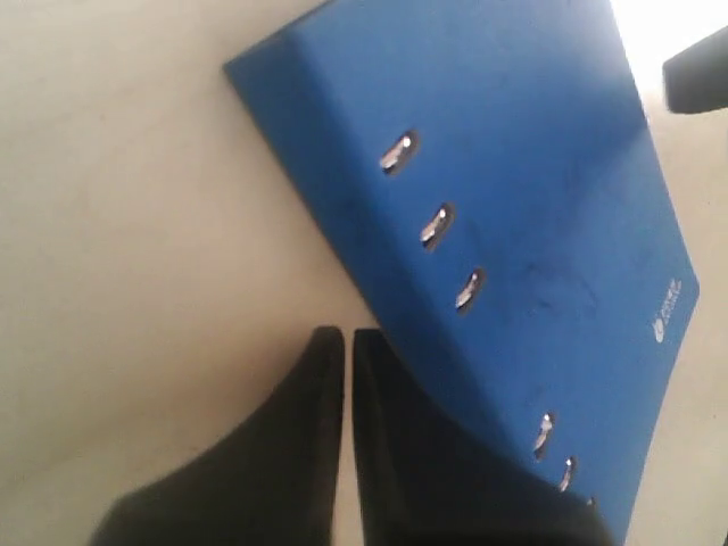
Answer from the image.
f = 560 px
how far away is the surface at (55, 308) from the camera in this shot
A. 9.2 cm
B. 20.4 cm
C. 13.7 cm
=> A
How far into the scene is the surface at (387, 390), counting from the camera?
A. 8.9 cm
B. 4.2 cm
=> A
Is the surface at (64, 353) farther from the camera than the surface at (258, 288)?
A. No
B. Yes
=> A
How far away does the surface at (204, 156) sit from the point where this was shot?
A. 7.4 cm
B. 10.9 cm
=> B
